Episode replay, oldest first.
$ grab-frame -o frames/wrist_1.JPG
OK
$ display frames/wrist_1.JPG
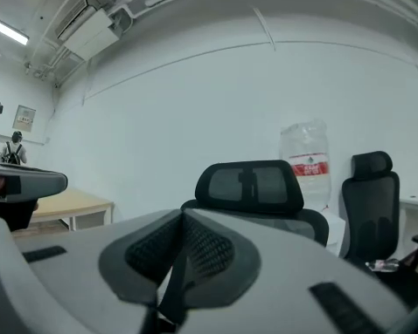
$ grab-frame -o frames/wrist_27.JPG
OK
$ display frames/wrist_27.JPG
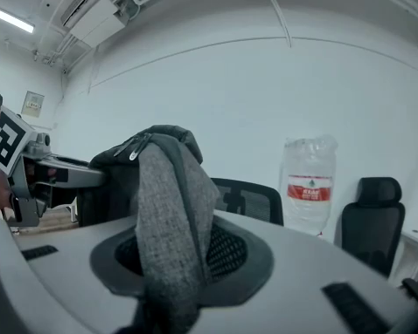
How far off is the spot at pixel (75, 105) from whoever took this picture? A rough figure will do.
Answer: roughly 131 cm
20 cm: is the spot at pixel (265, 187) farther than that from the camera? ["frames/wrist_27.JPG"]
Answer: yes
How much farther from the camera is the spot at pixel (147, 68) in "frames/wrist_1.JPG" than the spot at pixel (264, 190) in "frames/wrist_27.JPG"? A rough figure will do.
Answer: 62 cm
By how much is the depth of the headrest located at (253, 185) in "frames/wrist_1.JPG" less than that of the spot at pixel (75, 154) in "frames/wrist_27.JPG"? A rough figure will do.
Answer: 87 cm
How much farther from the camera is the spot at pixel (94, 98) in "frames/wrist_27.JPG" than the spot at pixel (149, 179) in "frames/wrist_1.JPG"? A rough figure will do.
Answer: 22 cm
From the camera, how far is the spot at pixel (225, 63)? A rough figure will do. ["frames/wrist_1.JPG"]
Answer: roughly 82 cm
